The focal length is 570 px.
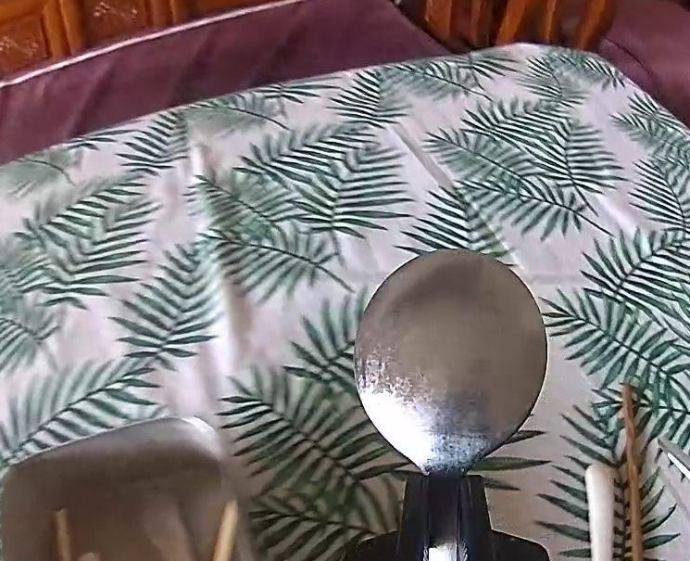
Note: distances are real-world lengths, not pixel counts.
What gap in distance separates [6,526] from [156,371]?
0.139m

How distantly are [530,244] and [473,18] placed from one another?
557mm

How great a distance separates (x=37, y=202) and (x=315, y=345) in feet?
1.040

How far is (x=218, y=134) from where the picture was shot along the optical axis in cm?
51.4

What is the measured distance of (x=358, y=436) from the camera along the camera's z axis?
0.300 metres

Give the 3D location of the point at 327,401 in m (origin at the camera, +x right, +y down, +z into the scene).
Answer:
(-0.011, 0.067, 0.316)

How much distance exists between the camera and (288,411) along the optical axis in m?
0.313

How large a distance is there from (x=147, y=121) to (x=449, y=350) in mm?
505

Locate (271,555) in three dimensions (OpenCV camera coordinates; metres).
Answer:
(-0.040, 0.133, 0.256)

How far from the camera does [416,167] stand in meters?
0.462

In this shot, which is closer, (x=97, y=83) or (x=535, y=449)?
(x=535, y=449)

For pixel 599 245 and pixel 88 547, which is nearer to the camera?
pixel 88 547

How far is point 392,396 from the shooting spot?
121 mm

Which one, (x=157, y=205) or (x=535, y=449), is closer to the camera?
(x=535, y=449)

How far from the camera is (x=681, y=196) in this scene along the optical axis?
0.442 metres

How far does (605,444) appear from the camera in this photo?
286 mm

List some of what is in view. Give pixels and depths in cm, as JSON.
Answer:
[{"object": "metal spoon", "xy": [451, 362], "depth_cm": 11.9}]

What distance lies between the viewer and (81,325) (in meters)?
0.365
